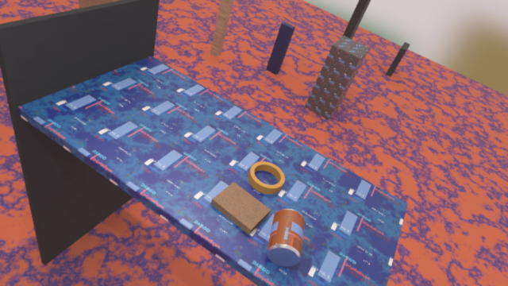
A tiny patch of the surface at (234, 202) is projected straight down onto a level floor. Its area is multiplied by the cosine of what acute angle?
0 degrees
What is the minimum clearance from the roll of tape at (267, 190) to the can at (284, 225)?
9 cm
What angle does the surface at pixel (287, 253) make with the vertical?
1 degree
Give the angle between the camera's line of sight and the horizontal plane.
38 degrees
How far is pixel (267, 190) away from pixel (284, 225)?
16 cm
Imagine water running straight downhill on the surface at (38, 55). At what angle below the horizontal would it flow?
90 degrees
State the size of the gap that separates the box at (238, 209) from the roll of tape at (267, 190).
4 cm
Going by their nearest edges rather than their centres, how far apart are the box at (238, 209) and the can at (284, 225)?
2 cm
